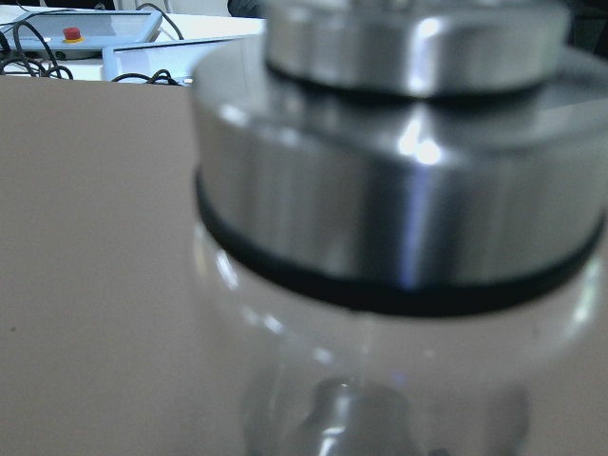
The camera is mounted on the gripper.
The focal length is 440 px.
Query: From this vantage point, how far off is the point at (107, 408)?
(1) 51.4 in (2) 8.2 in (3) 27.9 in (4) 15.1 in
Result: (2) 8.2 in
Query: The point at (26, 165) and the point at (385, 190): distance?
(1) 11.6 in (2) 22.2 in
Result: (1) 11.6 in
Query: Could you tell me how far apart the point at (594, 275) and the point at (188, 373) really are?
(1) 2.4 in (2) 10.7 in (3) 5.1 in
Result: (2) 10.7 in
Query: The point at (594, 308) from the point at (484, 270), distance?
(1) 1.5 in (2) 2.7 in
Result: (2) 2.7 in
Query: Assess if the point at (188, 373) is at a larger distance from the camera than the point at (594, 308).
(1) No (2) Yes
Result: (1) No
